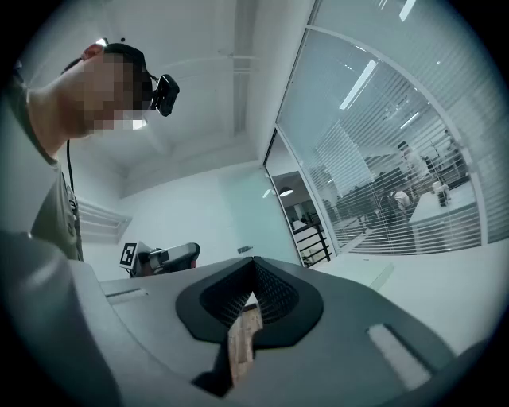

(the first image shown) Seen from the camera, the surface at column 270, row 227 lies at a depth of 189 cm.
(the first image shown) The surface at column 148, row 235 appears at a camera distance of 162 cm.
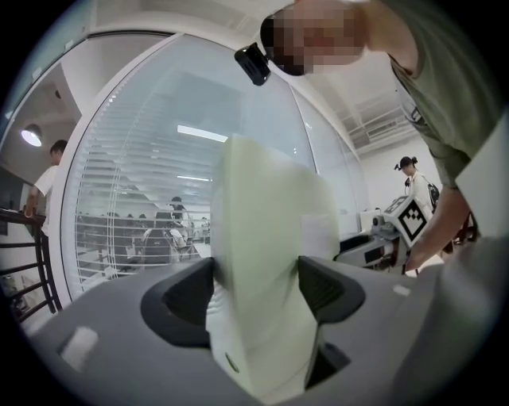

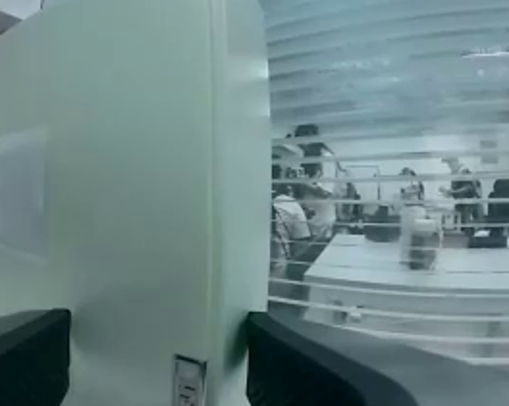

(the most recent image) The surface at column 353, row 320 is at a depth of 34 cm.
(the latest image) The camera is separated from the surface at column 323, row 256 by 35 cm.
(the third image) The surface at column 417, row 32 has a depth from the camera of 28 cm.
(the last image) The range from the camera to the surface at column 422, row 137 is 29 cm.
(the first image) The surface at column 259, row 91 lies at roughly 137 cm from the camera.
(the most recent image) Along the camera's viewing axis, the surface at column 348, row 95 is 32 cm out.
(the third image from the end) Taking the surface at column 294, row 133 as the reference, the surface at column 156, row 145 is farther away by 75 cm.
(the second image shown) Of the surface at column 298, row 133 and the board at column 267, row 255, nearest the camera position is the board at column 267, row 255.
